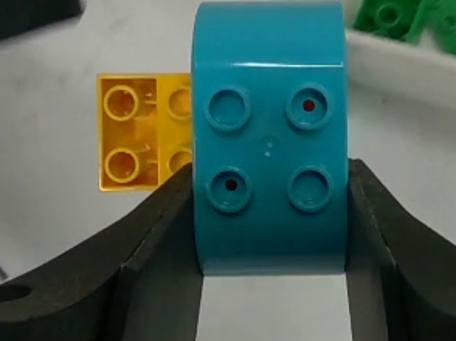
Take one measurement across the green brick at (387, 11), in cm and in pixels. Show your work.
Physical span ≈ 3.5 cm
Endpoints: (362, 4), (426, 22)
Span in pixels = √((426 − 362)² + (22 − 4)²) = 66 px
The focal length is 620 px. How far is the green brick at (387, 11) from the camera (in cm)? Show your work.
Depth = focal length × physical span / span in pixels = 620 × 3.5 / 66 = 32.9 cm
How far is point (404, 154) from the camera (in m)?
0.316
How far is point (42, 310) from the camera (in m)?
0.062
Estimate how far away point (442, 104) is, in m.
0.312
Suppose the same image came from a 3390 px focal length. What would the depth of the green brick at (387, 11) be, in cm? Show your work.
Depth = focal length × physical span / span in pixels = 3390 × 3.5 / 66 = 179.8 cm
